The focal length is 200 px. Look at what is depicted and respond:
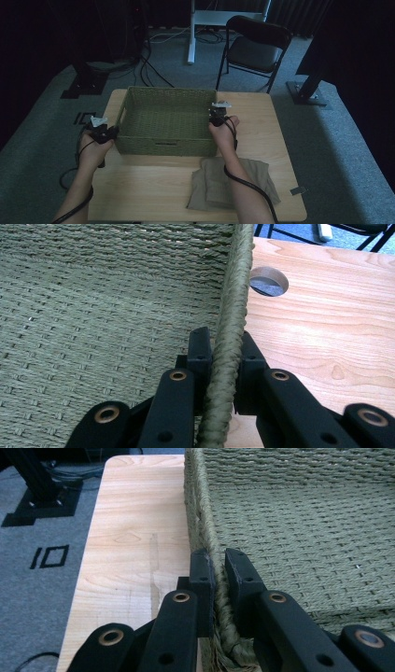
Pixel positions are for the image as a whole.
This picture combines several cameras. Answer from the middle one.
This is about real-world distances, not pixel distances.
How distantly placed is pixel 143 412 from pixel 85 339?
15.2cm

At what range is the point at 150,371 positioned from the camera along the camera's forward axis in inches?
6.89

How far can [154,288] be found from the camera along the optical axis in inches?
8.67

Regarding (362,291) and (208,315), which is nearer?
(208,315)

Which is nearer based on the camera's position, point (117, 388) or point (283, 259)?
point (117, 388)

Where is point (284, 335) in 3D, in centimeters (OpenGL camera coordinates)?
(8.7, 0.0, -20.2)

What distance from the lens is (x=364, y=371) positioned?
18.5cm

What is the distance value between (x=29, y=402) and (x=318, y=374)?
9.70 inches

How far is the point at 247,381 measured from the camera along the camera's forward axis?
0.08m

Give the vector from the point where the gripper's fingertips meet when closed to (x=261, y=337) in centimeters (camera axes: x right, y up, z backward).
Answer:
(5.4, 0.5, -8.7)

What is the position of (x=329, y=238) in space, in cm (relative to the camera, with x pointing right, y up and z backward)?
(82.2, 60.5, -124.9)

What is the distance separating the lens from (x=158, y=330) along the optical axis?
0.640ft

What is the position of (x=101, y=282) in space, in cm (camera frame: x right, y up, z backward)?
(-10.6, 5.9, -22.2)

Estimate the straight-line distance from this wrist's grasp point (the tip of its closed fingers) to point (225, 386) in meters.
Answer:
0.04

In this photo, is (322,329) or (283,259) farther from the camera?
(283,259)

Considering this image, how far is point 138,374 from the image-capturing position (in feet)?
0.57

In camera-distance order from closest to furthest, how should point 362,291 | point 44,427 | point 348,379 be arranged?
point 44,427 → point 348,379 → point 362,291

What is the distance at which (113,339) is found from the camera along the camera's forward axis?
19.0 centimetres

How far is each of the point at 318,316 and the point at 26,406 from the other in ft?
0.92

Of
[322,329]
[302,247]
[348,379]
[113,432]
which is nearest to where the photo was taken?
[113,432]

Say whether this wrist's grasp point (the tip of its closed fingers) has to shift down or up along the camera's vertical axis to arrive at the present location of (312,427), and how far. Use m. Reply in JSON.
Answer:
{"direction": "down", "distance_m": 0.016}

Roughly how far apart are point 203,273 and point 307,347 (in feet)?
0.42

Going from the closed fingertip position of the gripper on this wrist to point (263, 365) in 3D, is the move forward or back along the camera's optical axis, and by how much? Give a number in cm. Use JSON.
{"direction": "back", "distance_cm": 3.4}

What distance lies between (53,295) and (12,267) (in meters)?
0.07

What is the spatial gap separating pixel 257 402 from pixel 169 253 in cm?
17.8

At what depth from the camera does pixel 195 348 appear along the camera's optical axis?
0.09 meters

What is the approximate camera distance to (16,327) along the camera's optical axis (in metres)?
0.19
